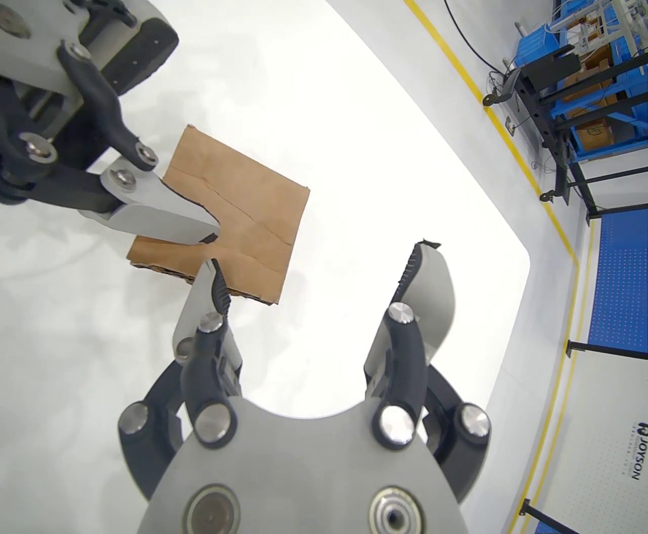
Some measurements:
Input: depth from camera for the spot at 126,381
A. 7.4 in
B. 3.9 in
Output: A.
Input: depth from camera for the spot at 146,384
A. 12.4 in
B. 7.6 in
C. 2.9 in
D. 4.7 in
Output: B.
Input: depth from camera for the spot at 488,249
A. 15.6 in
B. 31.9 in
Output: A.
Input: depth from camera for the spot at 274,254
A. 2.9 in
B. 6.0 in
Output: B.
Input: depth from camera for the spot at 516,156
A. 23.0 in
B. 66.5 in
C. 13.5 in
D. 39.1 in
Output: B.
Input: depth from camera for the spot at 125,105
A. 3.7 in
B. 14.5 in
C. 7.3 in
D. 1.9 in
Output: C.
